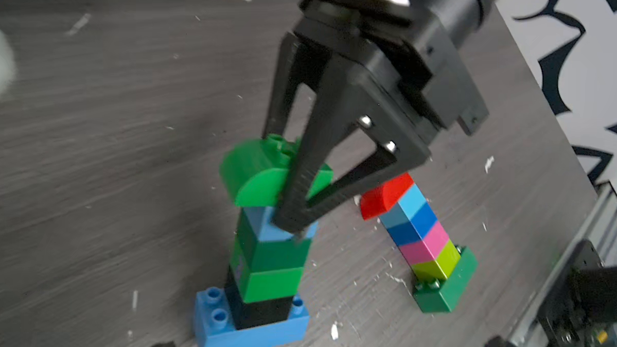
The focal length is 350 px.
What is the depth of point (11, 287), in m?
0.172
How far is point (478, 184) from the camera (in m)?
0.429
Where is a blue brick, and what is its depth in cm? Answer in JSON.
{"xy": [222, 341], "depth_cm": 18.7}
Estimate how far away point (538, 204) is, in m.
0.493
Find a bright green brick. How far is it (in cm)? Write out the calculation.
Position in the image: (432, 271)
Endpoints: (418, 280), (458, 252)
Span in pixels = √((458 - 418)² + (280 - 252)²) = 49 px
True span ≈ 4.2 cm
Distance = focal length · true span / span in pixels = 350 · 4.2 / 49 = 30.0 cm
